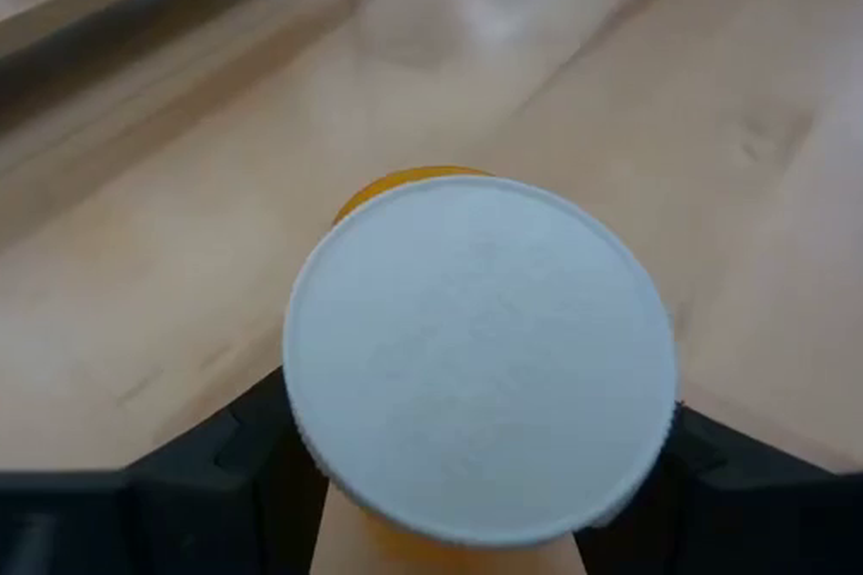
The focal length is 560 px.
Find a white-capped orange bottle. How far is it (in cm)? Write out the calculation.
Location: (476, 361)
Endpoints: (301, 272), (659, 451)
Size in pixels = √((659 − 301)² + (451 − 272)²) = 400 px
Real size ≈ 4.3 cm
Depth = focal length × real size / size in pixels = 560 × 4.3 / 400 = 6.0 cm
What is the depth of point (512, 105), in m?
0.23
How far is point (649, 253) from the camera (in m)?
0.17
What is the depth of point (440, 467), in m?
0.06
